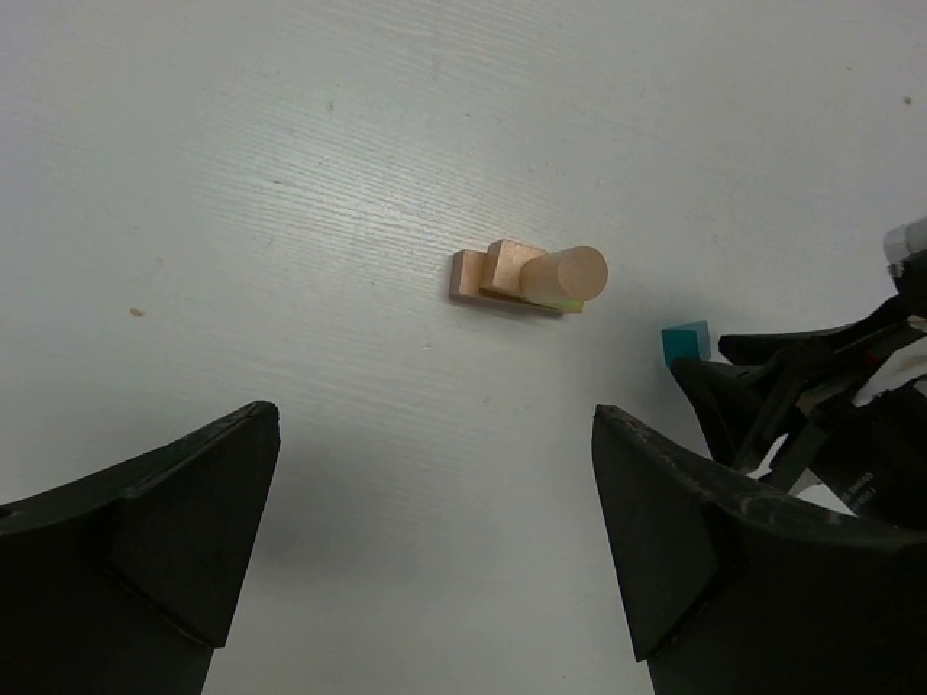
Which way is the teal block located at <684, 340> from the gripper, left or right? The answer is right.
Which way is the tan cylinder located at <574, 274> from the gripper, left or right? The answer is right.
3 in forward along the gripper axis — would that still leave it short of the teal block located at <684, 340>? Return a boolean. true
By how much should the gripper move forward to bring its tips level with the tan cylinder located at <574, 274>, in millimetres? 102 mm in the pointing direction.
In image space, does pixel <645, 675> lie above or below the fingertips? Pixel <645, 675> appears below the fingertips in the image.
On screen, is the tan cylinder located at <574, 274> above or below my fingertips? The tan cylinder located at <574, 274> appears above the fingertips in the photo.
